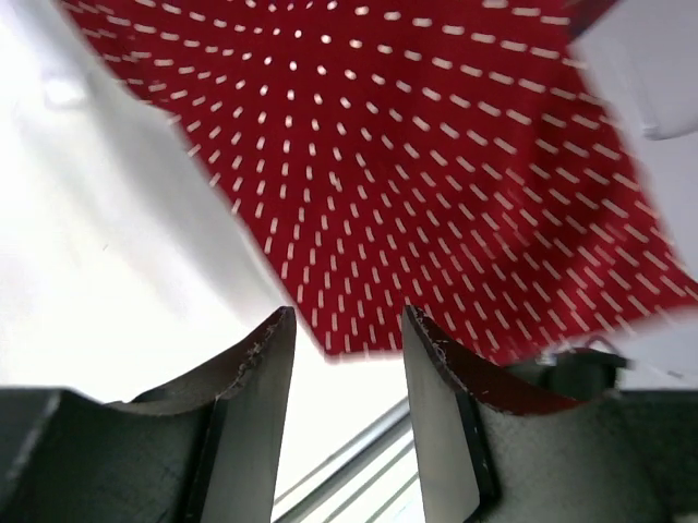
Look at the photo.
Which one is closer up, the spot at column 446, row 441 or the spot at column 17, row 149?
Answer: the spot at column 446, row 441
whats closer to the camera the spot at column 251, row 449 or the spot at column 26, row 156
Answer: the spot at column 251, row 449
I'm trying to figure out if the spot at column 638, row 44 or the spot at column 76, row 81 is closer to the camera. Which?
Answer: the spot at column 76, row 81
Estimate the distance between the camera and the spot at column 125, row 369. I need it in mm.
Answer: approximately 302 mm
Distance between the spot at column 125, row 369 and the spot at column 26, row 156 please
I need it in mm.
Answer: approximately 165 mm
